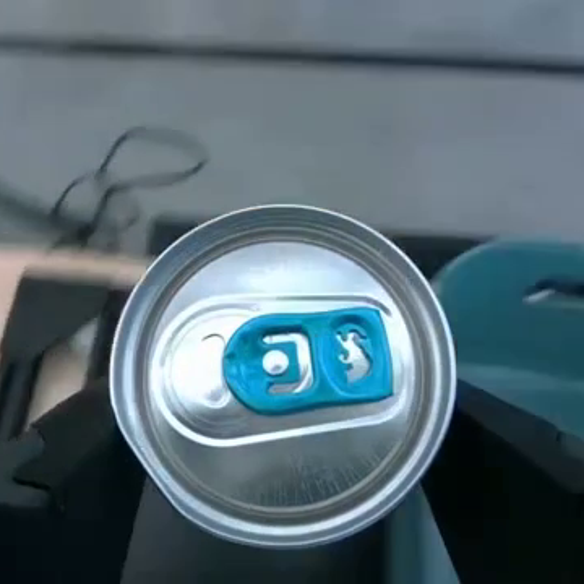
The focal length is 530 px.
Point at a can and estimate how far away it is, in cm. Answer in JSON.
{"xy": [283, 367], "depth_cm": 8.1}
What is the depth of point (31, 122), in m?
1.619
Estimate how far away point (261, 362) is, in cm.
8.2
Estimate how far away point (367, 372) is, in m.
0.080
